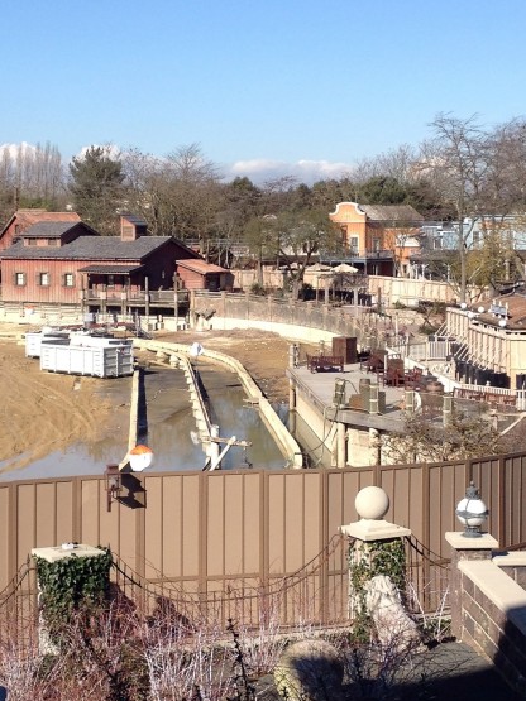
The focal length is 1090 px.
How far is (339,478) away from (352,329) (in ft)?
127

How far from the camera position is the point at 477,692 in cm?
796

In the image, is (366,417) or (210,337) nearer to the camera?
(366,417)

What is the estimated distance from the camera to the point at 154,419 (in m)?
35.6

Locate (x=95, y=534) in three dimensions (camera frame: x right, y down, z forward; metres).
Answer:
(-1.55, 1.71, 10.10)

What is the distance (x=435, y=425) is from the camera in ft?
71.8

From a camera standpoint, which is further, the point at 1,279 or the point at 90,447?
the point at 1,279

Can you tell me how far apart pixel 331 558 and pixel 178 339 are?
160 feet

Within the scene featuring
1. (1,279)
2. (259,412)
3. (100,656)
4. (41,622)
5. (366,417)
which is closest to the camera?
(100,656)

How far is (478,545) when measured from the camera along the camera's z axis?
9.28 meters

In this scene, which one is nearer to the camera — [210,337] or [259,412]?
[259,412]

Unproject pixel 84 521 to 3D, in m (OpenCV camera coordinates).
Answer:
(-1.65, 1.57, 10.05)

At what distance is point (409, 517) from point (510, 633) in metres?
2.97

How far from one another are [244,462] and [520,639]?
69.5 feet

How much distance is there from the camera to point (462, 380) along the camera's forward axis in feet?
99.0

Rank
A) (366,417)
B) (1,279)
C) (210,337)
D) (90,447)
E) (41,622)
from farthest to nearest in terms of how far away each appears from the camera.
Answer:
1. (1,279)
2. (210,337)
3. (90,447)
4. (366,417)
5. (41,622)

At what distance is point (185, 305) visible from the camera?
6651 centimetres

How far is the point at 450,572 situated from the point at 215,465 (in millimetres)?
15056

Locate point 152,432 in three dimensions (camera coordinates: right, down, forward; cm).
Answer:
(-340, 252, 3347)

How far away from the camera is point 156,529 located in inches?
404

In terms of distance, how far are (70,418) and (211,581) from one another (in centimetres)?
2603

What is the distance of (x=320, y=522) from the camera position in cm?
1059

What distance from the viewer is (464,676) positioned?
8278 millimetres
